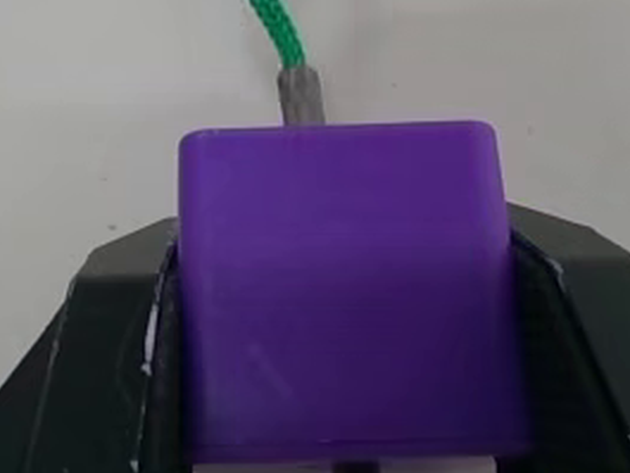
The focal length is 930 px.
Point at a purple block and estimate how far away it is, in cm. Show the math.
Pixel: (353, 293)
Edges: (180, 301), (515, 284)
Span in pixels = √((515 − 180)² + (301 − 284)²) = 335 px
Actual span ≈ 2.9 cm
Depth = focal length × actual span ÷ span in pixels = 930 × 2.9 ÷ 335 = 8.1 cm
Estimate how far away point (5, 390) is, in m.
0.069
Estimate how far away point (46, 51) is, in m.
0.120
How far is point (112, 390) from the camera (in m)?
0.067
